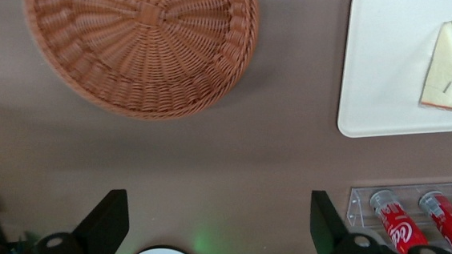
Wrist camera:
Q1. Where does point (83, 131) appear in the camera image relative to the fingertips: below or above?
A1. Above

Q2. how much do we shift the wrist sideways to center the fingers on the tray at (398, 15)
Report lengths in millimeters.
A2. Right 247mm

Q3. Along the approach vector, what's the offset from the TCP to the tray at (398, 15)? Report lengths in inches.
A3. Approx. 13in

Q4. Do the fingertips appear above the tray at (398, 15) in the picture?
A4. No

